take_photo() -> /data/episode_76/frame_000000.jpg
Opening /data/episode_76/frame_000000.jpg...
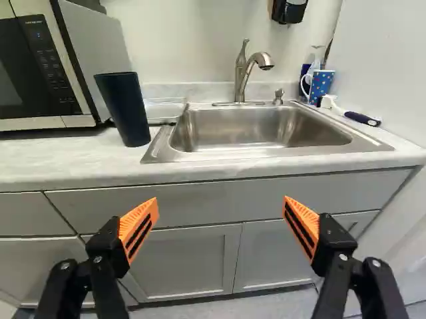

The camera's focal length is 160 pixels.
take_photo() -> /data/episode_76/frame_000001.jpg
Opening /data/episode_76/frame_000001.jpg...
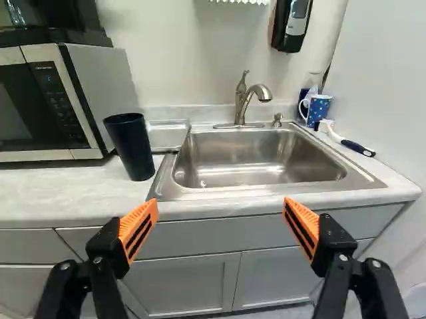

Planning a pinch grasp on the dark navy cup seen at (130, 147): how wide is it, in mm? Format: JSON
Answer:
{"value_mm": 82}
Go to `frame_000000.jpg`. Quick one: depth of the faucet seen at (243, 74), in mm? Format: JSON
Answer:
{"value_mm": 653}
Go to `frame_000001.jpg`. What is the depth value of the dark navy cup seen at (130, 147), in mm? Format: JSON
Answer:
{"value_mm": 383}
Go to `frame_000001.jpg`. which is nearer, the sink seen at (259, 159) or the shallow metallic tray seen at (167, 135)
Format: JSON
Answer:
{"value": "shallow metallic tray"}
